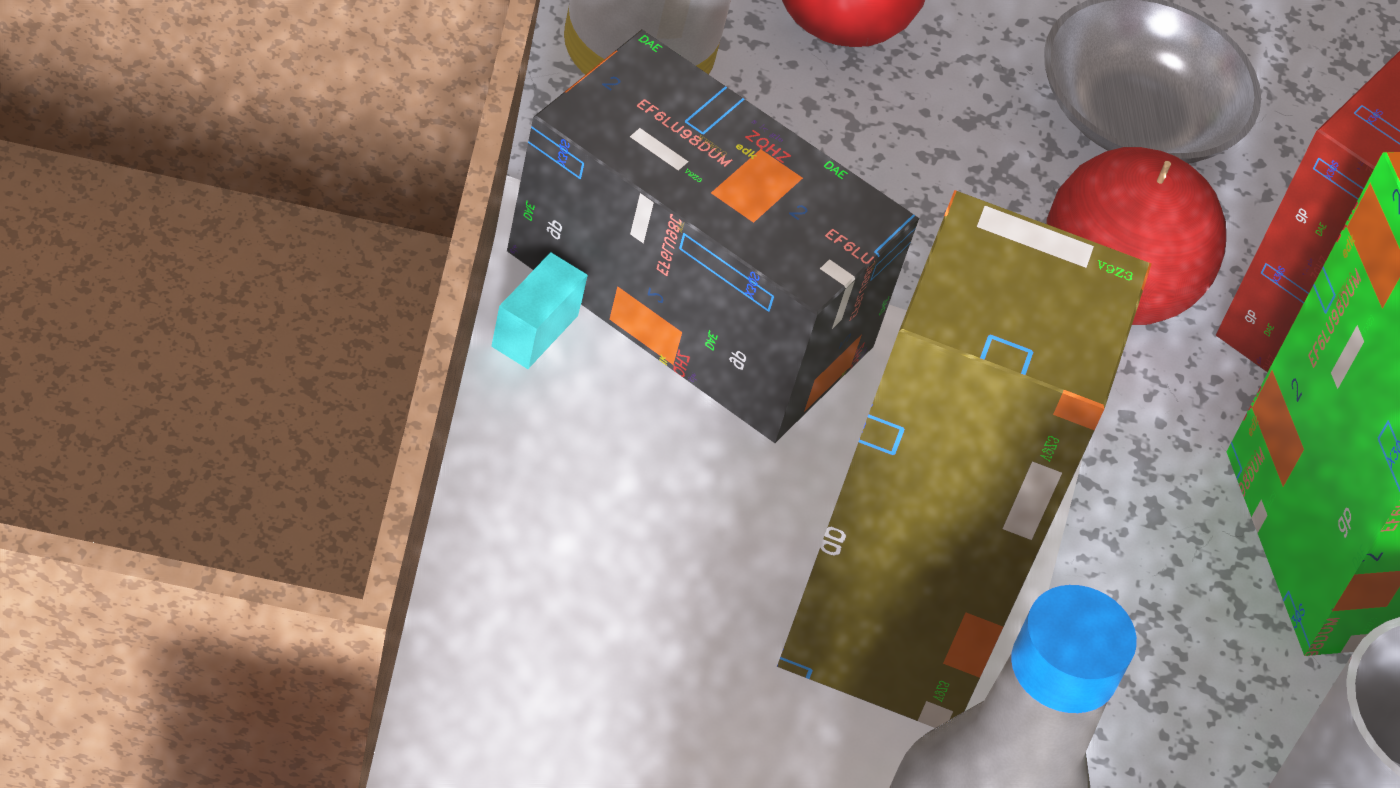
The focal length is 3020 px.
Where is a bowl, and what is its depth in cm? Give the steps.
Location: (1151, 78)
Opposite edges: (1044, 60), (1260, 95)
Span in the image = √((1260 - 1044)² + (95 - 60)²) = 219 px
True span ≈ 9.1 cm
Distance from the camera = focal length × true span / span in the image = 3020 × 9.1 / 219 = 125.5 cm
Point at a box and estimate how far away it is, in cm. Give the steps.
Location: (710, 232)
Opposite edges: (540, 111), (871, 348)
Span in the image = √((871 - 540)² + (348 - 111)²) = 407 px
True span ≈ 15.6 cm
Distance from the camera = focal length × true span / span in the image = 3020 × 15.6 / 407 = 115.8 cm
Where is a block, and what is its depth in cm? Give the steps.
Location: (539, 310)
Opposite edges: (501, 351), (577, 269)
Span in the image = √((577 - 501)² + (351 - 269)²) = 112 px
True span ≈ 4.2 cm
Distance from the camera = focal length × true span / span in the image = 3020 × 4.2 / 112 = 113.2 cm
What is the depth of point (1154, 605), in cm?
111.1
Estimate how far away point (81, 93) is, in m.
1.12
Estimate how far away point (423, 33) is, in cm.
107.0
